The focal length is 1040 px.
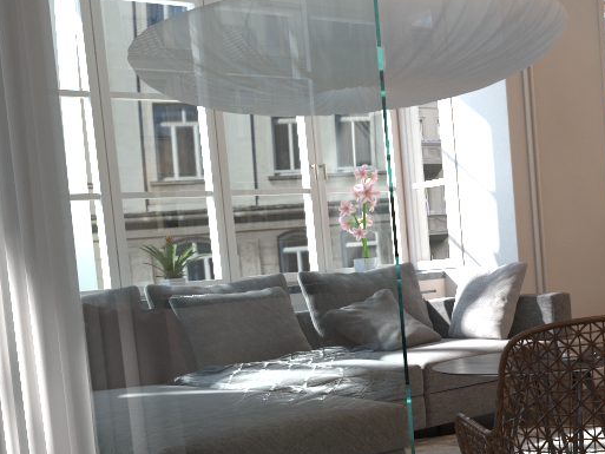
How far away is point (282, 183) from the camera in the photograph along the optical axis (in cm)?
200

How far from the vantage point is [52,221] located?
2572 mm

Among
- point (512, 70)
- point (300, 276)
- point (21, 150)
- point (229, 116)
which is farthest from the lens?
point (512, 70)

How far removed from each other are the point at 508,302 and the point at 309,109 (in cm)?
380

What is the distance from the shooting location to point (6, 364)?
2908 mm

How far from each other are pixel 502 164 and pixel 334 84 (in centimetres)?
447

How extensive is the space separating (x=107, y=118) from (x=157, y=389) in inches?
25.8

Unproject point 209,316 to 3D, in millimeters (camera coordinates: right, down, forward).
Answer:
(-200, 192, 2243)

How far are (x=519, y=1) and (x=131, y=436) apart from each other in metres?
1.67

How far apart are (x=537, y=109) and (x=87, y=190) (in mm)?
4152

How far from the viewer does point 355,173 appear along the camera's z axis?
1825mm

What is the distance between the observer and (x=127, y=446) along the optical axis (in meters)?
2.60

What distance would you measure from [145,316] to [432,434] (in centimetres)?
302

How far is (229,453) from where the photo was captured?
221 cm

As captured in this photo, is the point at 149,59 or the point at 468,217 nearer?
the point at 149,59

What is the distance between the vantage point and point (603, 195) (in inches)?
260

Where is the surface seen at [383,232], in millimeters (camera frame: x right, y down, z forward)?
(138, 11, 1771)

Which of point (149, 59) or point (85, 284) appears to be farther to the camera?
point (85, 284)

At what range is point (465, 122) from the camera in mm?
6429

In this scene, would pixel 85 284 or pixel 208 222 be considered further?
pixel 85 284

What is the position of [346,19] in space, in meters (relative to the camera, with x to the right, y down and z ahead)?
(0.08, -0.35, 1.83)

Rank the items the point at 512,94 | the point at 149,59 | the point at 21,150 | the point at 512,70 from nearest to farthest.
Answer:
the point at 149,59 → the point at 21,150 → the point at 512,70 → the point at 512,94

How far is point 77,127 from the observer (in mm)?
2703
